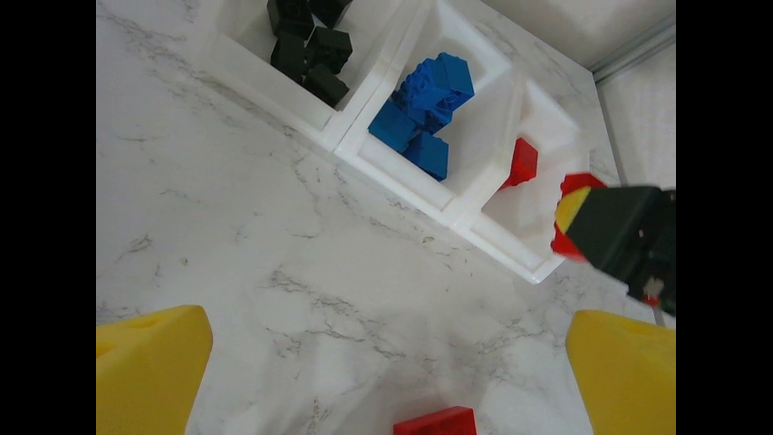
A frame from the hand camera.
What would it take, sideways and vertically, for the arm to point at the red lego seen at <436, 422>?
Right 3.5 centimetres, down 18.6 centimetres.
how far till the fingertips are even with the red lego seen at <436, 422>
Approx. 8.2 centimetres.
